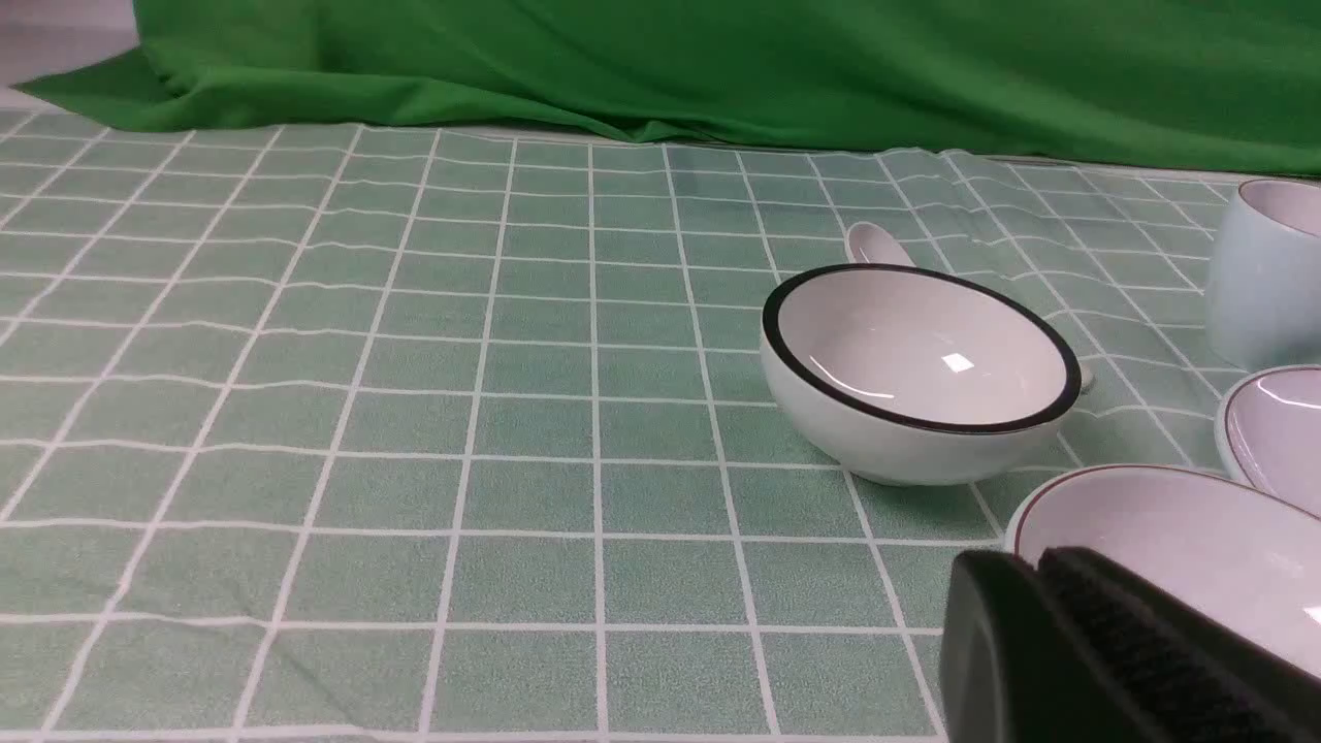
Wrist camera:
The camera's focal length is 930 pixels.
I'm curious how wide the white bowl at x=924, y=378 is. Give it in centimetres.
approximately 11.0 centimetres
